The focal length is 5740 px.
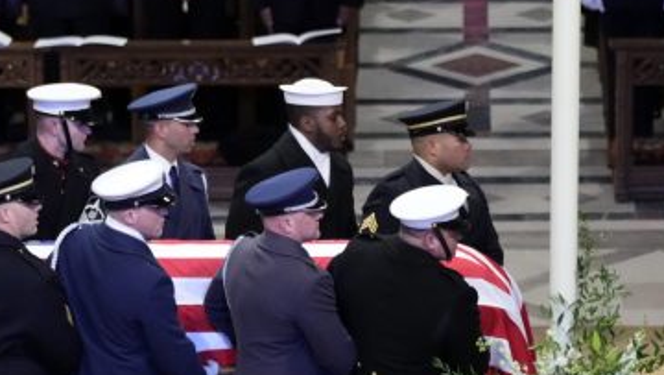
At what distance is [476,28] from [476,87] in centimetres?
160

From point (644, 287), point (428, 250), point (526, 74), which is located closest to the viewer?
point (428, 250)

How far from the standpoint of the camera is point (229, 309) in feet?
55.2

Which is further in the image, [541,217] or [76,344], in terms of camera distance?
[541,217]

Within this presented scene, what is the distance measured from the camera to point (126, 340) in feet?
54.4

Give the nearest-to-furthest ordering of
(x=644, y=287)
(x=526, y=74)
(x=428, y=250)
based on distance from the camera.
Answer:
(x=428, y=250) → (x=644, y=287) → (x=526, y=74)

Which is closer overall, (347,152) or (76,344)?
(76,344)

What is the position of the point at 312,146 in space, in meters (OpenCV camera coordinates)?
(-0.06, -0.13, 18.97)

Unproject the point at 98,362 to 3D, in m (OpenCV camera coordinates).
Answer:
(-0.68, 0.51, 16.66)

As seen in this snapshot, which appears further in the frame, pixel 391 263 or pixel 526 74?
pixel 526 74

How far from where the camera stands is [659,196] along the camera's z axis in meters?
26.4

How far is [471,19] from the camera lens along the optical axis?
1223 inches

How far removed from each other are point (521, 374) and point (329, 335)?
3005mm

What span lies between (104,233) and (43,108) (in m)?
2.31

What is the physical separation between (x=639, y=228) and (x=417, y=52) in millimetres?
4633

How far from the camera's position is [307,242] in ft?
58.6

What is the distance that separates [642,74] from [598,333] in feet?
42.6

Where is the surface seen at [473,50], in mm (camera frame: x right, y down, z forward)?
(742, -718, 30193)

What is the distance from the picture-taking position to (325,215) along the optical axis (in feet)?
62.9

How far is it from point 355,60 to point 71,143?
9064 mm

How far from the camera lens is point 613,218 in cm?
2584

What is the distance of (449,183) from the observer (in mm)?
18093

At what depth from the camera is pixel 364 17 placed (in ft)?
102
